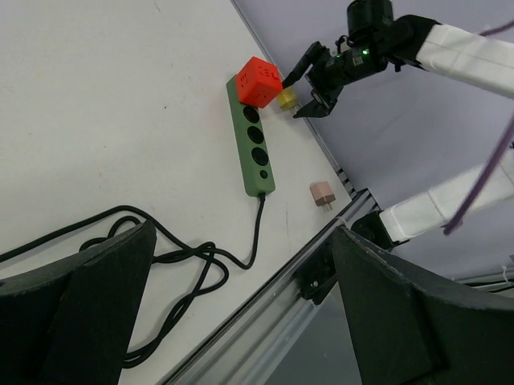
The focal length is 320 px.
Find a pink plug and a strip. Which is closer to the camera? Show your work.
Pink plug: pixel (322, 193), depth ≈ 64.7 cm
Strip: pixel (253, 144), depth ≈ 56.3 cm
Compare the depths: 56.3 < 64.7
Closer: strip
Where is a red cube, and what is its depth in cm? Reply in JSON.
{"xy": [259, 80], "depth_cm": 53.6}
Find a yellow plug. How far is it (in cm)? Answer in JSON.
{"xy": [286, 99], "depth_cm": 67.3}
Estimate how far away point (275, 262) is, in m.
0.523
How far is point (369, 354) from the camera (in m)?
0.101
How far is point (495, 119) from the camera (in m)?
0.601
